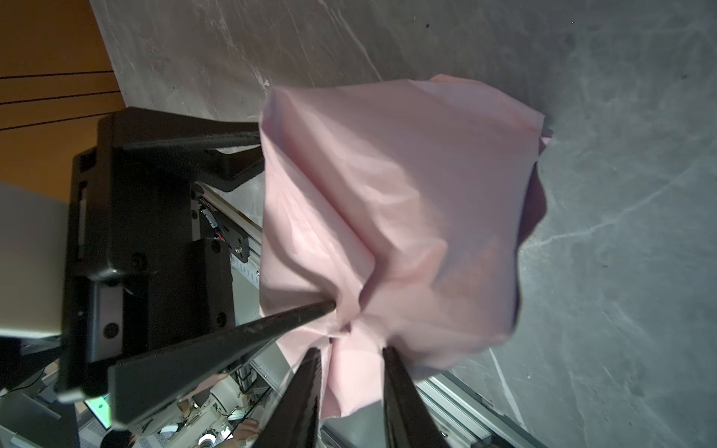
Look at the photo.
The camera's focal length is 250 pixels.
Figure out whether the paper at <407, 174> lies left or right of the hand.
right
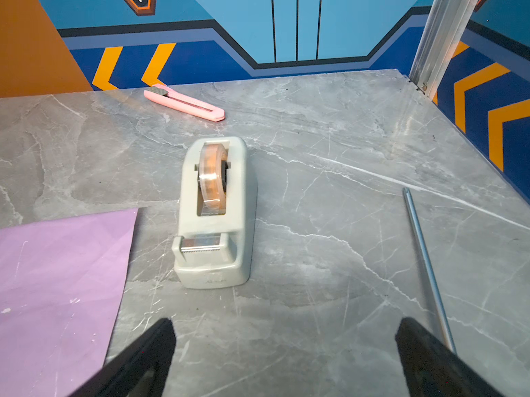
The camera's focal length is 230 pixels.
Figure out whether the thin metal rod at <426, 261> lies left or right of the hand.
right
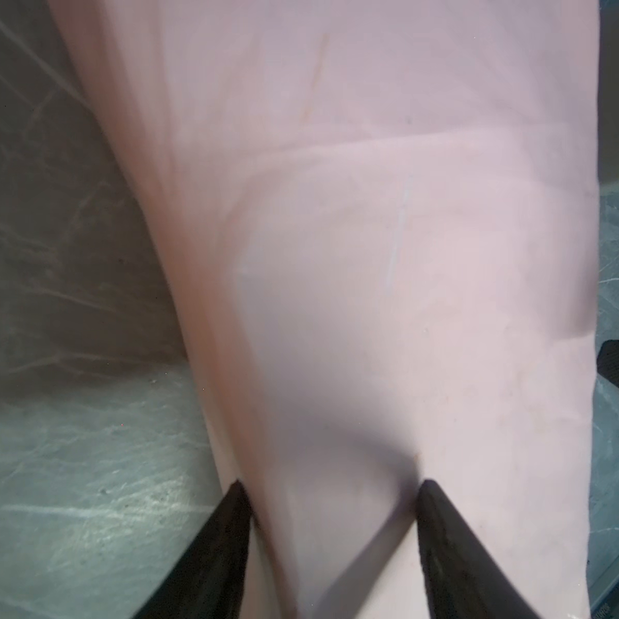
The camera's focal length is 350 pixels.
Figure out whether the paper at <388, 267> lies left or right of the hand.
right
